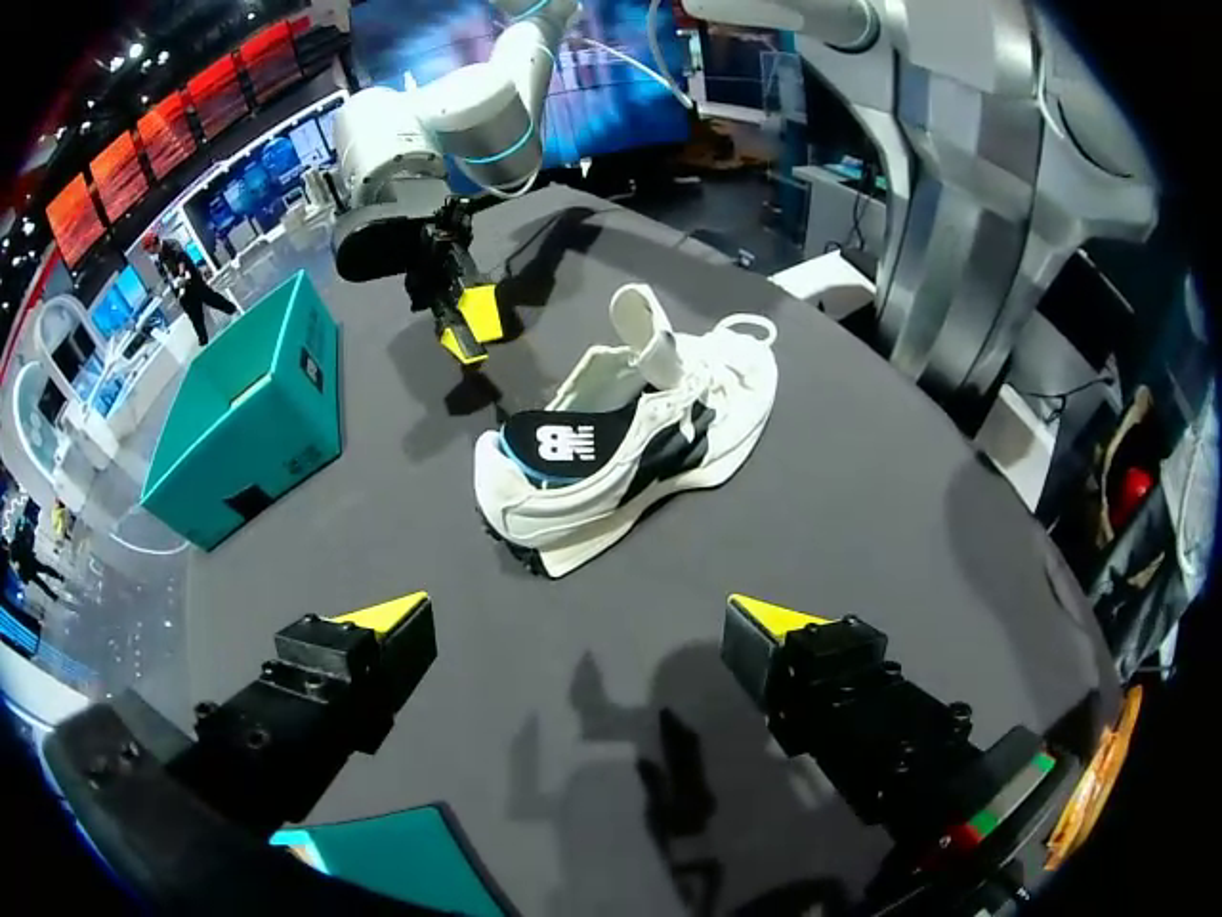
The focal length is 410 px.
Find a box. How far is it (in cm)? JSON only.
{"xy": [252, 425], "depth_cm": 32.4}
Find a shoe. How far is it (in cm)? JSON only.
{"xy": [659, 415], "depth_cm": 25.8}
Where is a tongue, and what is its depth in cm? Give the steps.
Position in the image: (638, 316)
Edges: (622, 287), (675, 387)
Size in pixels = sqrt((675 - 622)^2 + (387 - 287)^2) = 113 px
Actual size: about 7.3 cm
Distance = focal length * actual size / size in pixels = 410 * 7.3 / 113 = 26.5 cm
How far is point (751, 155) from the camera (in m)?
2.94
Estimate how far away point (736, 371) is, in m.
0.31
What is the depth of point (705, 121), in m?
3.13
